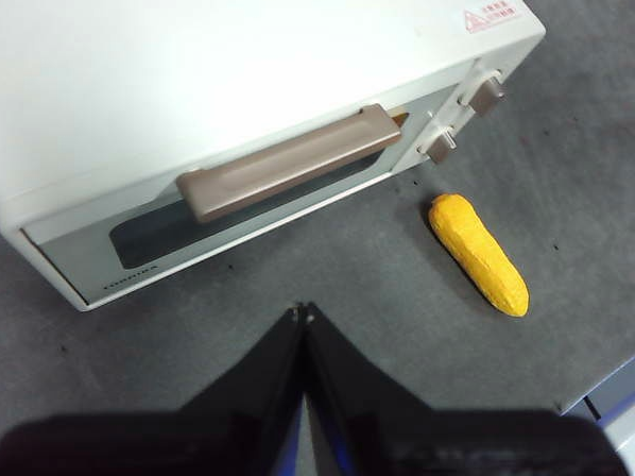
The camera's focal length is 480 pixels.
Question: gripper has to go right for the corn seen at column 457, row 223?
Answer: yep

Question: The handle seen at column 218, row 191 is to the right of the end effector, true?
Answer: nope

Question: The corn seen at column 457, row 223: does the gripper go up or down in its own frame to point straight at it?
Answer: down

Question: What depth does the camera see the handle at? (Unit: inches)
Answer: 10.1

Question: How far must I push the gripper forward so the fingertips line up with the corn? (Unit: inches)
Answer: 13.1

